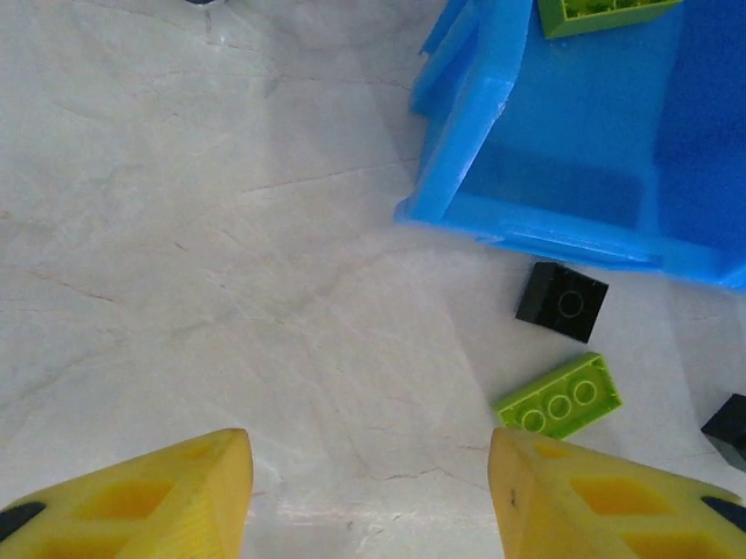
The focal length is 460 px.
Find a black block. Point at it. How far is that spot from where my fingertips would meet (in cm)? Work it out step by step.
Where the fingertips would meet: pixel (370, 454), depth ≈ 9.3 cm
Black block: pixel (563, 299), depth ≈ 22.4 cm
Ahead = object depth - fingertip depth = 22.4 - 9.3 = 13.1 cm
Right of the fingertips ≈ 9.6 cm
Down from the fingertips ≈ -2.6 cm
Distance = √(ahead² + right² + down²) = √(13.1² + 9.6² + (-2.6)²) = 16.4 cm
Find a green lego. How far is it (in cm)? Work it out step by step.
Position in the image: (574, 395)
Opposite edges: (544, 377), (574, 432)
Size in pixels = √((574 - 544)² + (432 - 377)²) = 63 px
Physical size ≈ 3.3 cm
Depth = focal length × physical size / size in pixels = 460 × 3.3 / 63 = 24.1 cm
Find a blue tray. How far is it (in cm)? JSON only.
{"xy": [591, 148], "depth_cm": 24.4}
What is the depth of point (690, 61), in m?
0.24
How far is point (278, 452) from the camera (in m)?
0.23
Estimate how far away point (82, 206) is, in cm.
21.2
